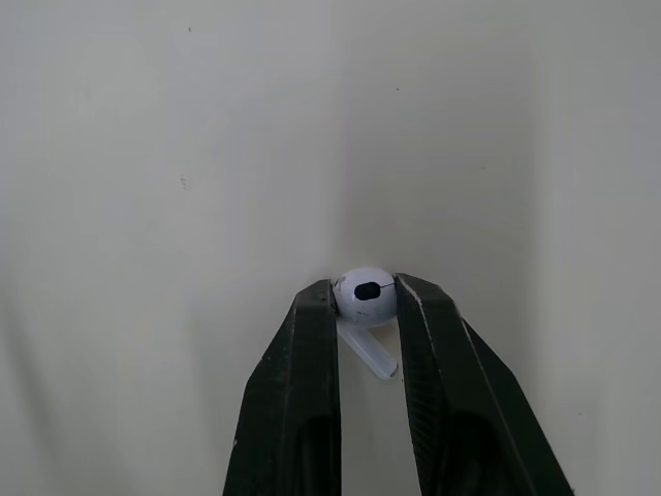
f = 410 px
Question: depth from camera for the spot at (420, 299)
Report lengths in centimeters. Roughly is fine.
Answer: 8 centimeters

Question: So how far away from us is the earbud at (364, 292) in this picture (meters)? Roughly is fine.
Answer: 0.09 meters

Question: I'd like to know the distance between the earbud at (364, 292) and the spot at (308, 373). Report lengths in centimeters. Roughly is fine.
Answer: 3 centimeters

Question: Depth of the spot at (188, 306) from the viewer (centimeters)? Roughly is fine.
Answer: 11 centimeters

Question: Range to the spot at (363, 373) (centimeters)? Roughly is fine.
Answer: 11 centimeters

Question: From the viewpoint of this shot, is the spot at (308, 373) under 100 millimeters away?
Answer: Yes

